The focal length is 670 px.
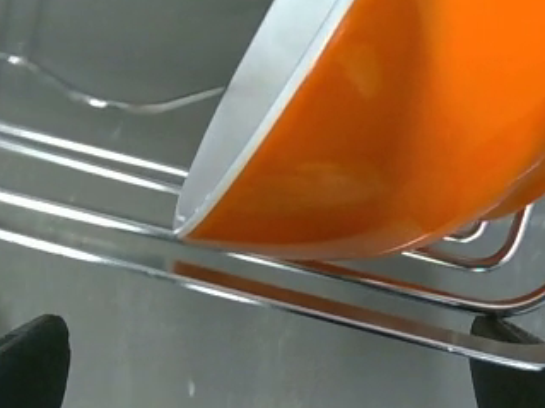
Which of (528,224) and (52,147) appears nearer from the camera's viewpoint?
(528,224)

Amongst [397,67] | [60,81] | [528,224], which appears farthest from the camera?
[60,81]

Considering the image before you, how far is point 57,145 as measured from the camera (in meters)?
0.233

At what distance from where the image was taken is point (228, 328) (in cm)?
22.6

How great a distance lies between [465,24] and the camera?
91 mm

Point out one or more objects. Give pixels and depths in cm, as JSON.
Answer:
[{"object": "bowl", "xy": [457, 29], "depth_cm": 9.2}]

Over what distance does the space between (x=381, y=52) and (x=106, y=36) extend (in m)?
0.159

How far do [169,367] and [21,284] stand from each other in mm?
61

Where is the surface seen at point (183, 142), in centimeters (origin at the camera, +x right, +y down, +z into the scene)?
(-2.9, -2.0, 22.5)

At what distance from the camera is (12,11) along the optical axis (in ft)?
0.766

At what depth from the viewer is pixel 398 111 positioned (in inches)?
3.76

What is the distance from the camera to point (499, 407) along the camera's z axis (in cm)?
12.9

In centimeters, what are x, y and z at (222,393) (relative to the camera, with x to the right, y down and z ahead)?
(-1.7, 6.5, 22.7)

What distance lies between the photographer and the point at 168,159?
227mm

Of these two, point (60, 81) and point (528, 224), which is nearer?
point (528, 224)

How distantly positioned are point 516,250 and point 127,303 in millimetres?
131

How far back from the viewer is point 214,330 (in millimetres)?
227

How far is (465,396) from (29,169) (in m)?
0.167
